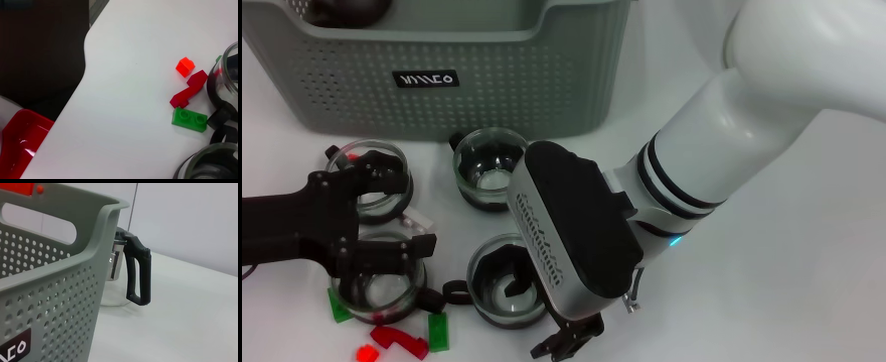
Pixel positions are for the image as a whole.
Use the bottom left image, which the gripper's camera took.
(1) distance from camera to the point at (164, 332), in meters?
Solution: Approximately 0.522 m.
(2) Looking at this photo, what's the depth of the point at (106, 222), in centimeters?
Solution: Approximately 28.1 cm.
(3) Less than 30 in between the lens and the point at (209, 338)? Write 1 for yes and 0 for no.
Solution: 1
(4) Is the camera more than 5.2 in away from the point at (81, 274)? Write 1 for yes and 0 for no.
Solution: 1
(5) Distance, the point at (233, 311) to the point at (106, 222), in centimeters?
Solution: Approximately 45.8 cm.
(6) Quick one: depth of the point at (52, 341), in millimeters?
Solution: Approximately 271 mm.
